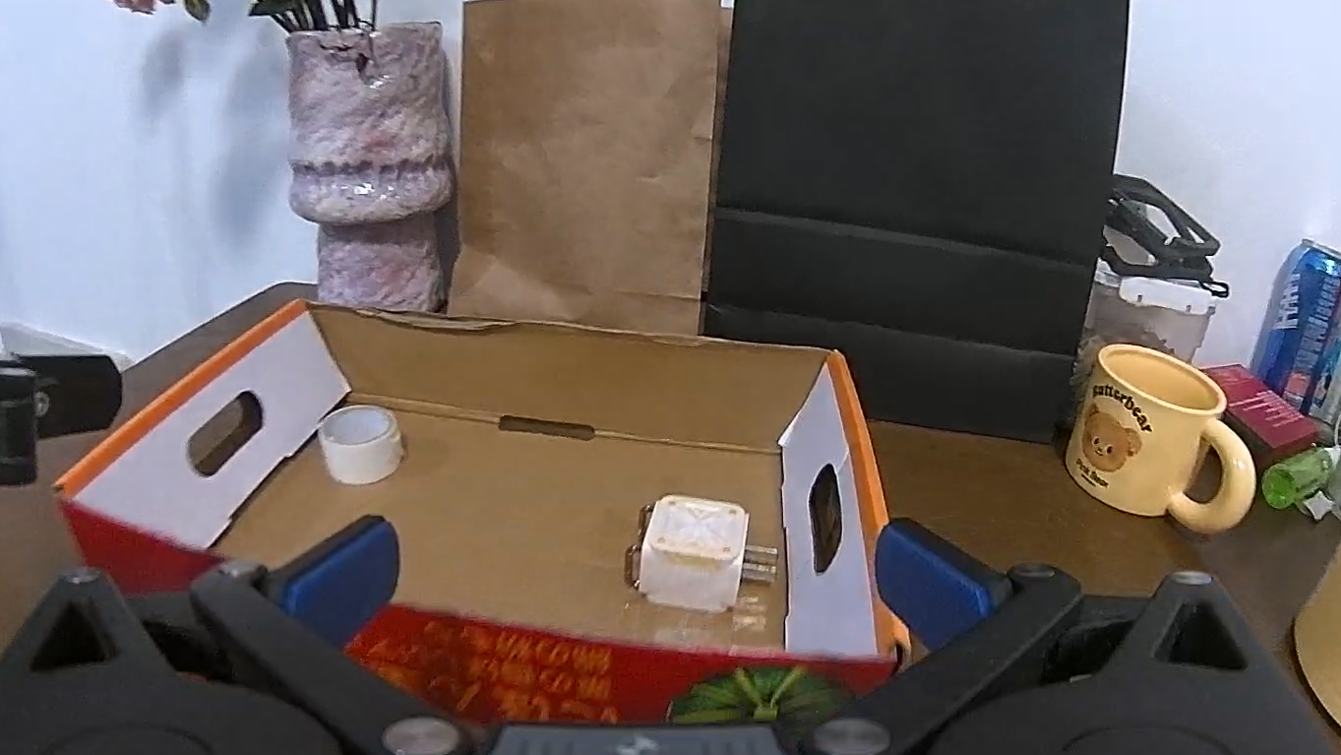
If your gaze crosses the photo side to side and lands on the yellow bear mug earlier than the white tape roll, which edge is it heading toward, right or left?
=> left
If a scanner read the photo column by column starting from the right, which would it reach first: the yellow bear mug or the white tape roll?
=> the yellow bear mug
